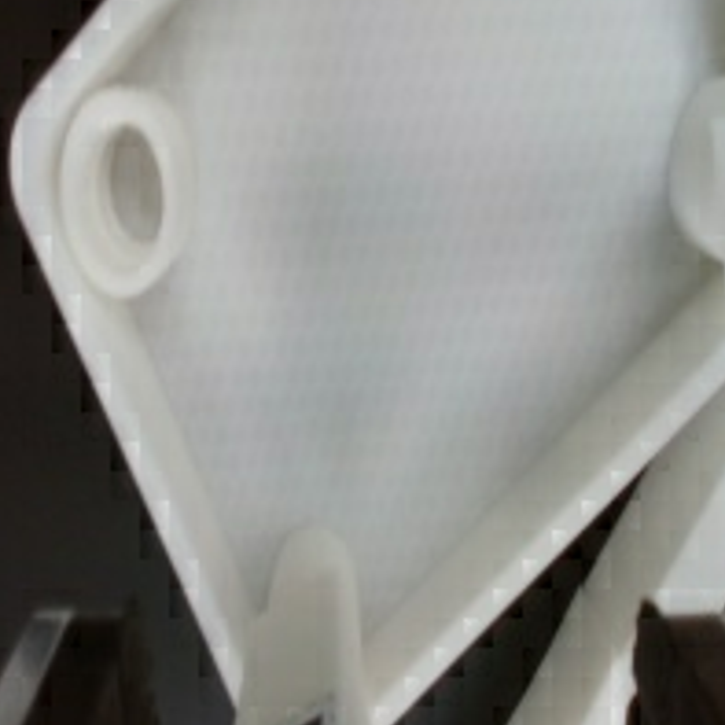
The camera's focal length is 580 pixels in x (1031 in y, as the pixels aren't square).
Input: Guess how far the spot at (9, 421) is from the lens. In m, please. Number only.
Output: 0.204
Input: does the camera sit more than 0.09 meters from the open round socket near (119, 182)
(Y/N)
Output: Y
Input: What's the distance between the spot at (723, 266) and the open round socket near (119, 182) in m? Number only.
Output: 0.205
